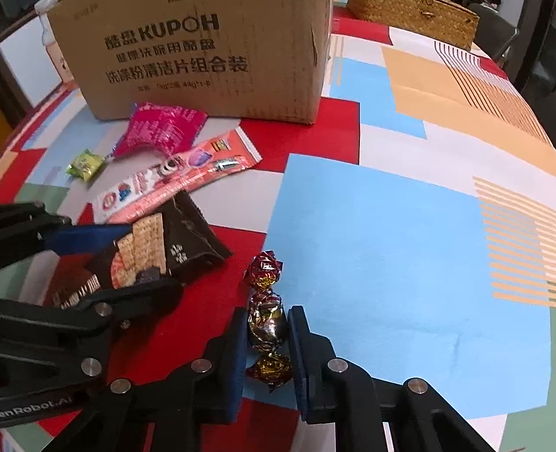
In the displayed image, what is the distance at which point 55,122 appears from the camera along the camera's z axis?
263 millimetres

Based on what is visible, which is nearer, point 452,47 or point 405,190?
point 405,190

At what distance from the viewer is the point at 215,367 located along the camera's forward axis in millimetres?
73

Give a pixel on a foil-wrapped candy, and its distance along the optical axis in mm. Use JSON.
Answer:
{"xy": [266, 321], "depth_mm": 105}

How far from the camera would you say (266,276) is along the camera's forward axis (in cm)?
12.0

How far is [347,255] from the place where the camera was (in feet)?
0.480

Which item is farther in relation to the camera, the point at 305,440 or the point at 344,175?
the point at 344,175

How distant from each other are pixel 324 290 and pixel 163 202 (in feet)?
0.349

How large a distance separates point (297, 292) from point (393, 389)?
77 millimetres

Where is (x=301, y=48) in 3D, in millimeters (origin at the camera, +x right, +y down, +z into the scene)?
(16, -112, 141)

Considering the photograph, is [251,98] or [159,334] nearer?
[159,334]

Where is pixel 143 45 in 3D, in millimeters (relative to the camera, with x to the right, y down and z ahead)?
(-99, -138, 149)

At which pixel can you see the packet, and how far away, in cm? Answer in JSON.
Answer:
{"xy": [186, 243], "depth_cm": 13.5}

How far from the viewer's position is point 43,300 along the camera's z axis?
5.32 inches

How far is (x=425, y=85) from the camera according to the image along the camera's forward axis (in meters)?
0.248

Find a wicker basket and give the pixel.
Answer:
(407, 12)

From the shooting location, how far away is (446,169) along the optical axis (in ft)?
0.589

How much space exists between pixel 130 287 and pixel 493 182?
0.269 m

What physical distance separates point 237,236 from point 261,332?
0.066m

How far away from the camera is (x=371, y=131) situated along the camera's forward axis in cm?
20.0
